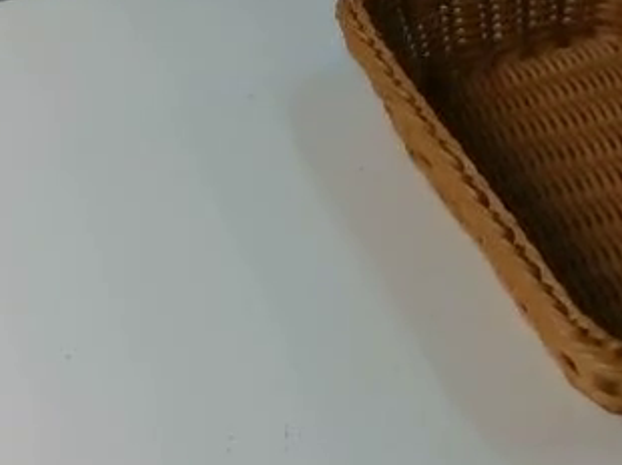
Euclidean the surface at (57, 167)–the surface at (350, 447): 24 centimeters
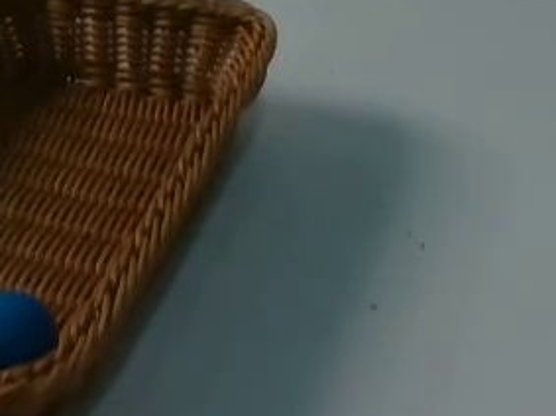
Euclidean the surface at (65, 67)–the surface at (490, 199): 24 centimeters
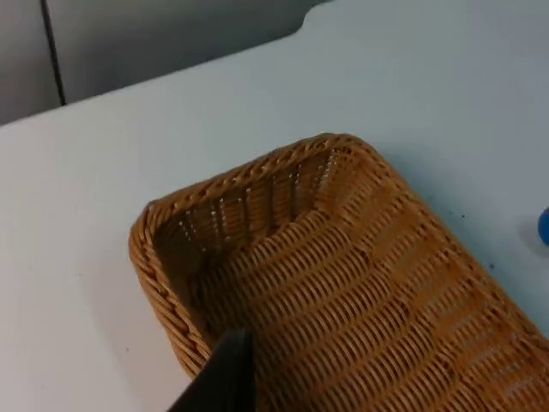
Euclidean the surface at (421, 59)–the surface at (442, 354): 35 centimeters
